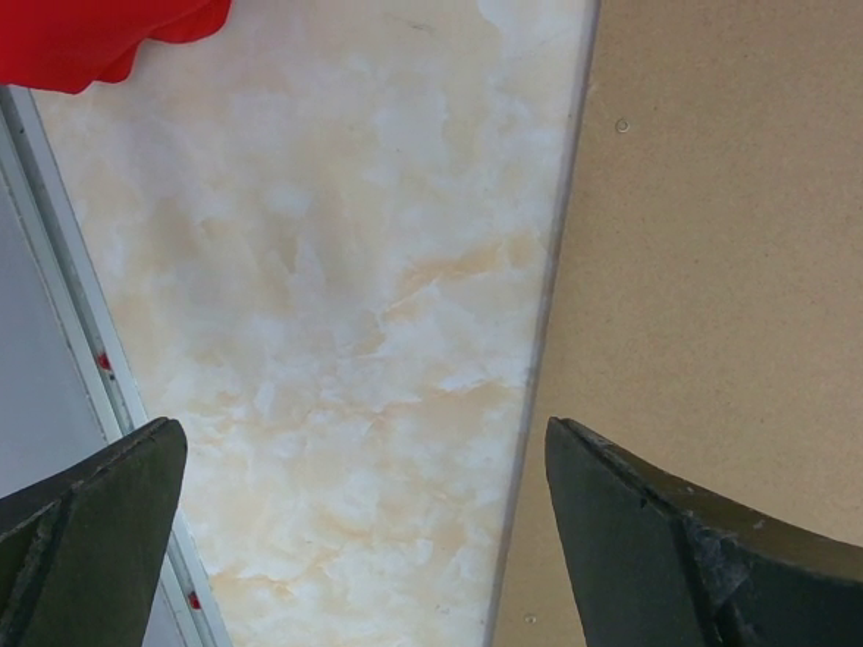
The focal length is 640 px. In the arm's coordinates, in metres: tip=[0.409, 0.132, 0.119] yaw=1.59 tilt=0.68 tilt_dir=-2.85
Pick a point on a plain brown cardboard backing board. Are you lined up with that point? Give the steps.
Plain brown cardboard backing board: pixel (760, 344)
Where the gripper would land if lowered straight down: (416, 347)
Error right in the image ≈ 0.121 m
Error up in the image ≈ 0.006 m
Image right, in the arm's axes = (cos(yaw), sin(yaw)) = (cos(1.59), sin(1.59)) = (-0.019, 1.000)
Image up, in the arm's axes = (-sin(yaw), cos(yaw)) = (-1.000, -0.019)
Move = error right * image right + error up * image up = 0.121 * (-0.019, 1.000) + 0.006 * (-1.000, -0.019) = (-0.008, 0.121) m
Target = tip + move = (0.409, 0.132) + (-0.008, 0.121) = (0.401, 0.253) m
Length of the move = sqrt((-0.008)^2 + 0.121^2) = 0.121 m
Lined up (within 0.02 m)? 0.121 >= 0.02, so no
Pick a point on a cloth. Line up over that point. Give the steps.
Cloth: pixel (60, 44)
Where the gripper would land if lowered straight down: (416, 347)
Error right in the image ≈ -0.100 m
Error up in the image ≈ 0.100 m
Image right, in the arm's axes = (cos(yaw), sin(yaw)) = (cos(1.59), sin(1.59)) = (-0.019, 1.000)
Image up, in the arm's axes = (-sin(yaw), cos(yaw)) = (-1.000, -0.019)
Move = error right * image right + error up * image up = -0.100 * (-0.019, 1.000) + 0.100 * (-1.000, -0.019) = (-0.098, -0.102) m
Target = tip + move = (0.409, 0.132) + (-0.098, -0.102) = (0.311, 0.030) m
Length of the move = sqrt((-0.098)^2 + (-0.102)^2) = 0.141 m
Lined up before moving (within 0.02 m)? 0.141 >= 0.02, so no
